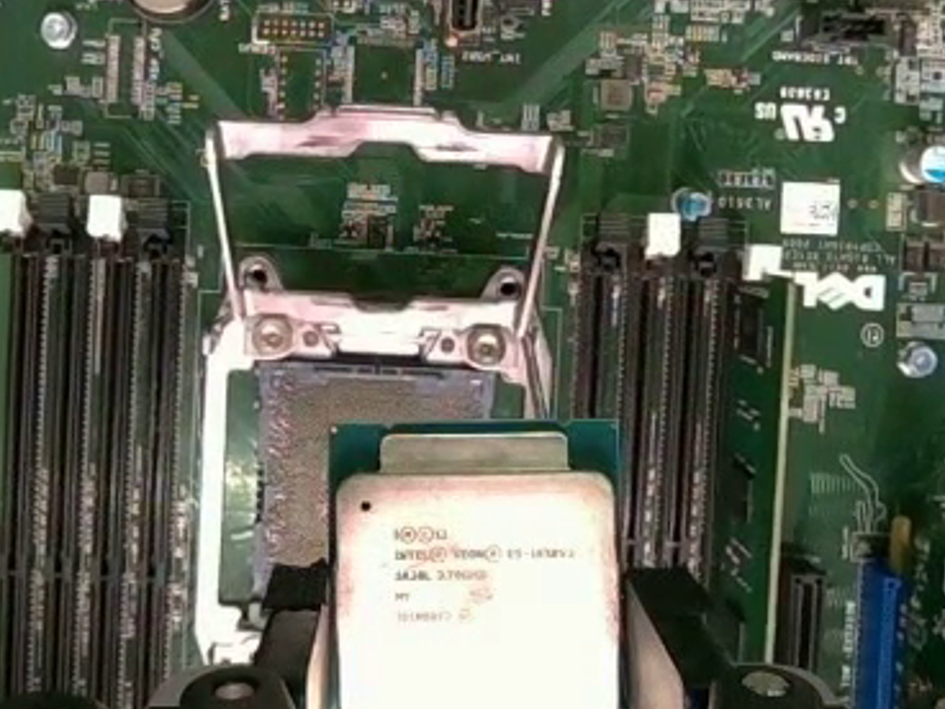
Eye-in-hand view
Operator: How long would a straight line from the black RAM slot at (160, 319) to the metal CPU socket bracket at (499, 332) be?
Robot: 2.9 inches.
